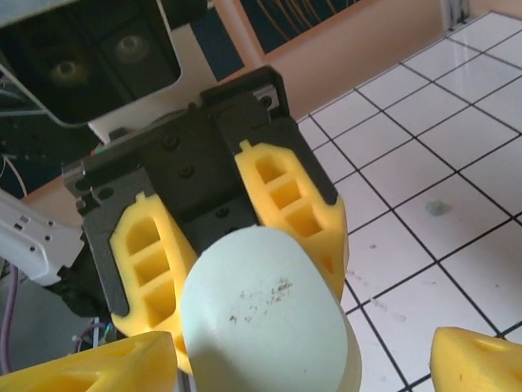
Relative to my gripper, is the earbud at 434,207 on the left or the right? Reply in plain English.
The side of the gripper that the earbud at 434,207 is on is the right.
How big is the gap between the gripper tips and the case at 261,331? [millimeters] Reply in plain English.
From the fingertips, the distance to the case at 261,331 comes to 12 mm.
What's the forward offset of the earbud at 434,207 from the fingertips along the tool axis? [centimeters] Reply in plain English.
In the gripper's forward direction, the gap from the tips to the earbud at 434,207 measures 35.8 cm.
